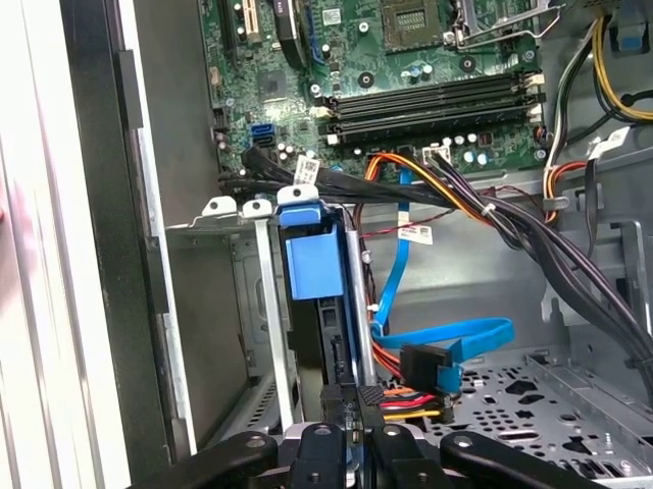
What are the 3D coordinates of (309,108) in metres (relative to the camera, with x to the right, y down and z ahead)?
(-0.011, -0.107, 0.307)

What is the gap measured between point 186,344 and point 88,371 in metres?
0.199

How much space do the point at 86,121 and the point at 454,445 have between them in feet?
0.564

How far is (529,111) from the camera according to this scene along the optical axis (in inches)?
11.03

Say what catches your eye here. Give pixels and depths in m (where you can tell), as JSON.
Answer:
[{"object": "blue data cable", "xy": [473, 339]}, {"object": "silver drive cage", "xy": [263, 307]}, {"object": "disk", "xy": [308, 260], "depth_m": 0.170}]

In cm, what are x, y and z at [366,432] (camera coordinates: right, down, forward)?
(1.3, 5.5, 12.1)

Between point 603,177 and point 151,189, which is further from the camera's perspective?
point 603,177

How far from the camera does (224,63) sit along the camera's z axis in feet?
1.019

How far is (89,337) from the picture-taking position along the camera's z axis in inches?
13.82

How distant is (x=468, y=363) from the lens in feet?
1.041

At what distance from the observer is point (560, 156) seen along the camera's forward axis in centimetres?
29.3

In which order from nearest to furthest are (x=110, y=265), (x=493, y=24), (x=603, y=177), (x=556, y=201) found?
(x=110, y=265) → (x=603, y=177) → (x=556, y=201) → (x=493, y=24)

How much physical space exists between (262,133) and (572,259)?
0.221m

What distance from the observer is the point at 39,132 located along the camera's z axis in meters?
0.346

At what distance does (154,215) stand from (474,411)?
0.702ft

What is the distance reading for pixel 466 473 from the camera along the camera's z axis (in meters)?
0.096

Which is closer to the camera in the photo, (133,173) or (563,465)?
(133,173)

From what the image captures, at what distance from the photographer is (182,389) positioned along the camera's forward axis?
6.54 inches
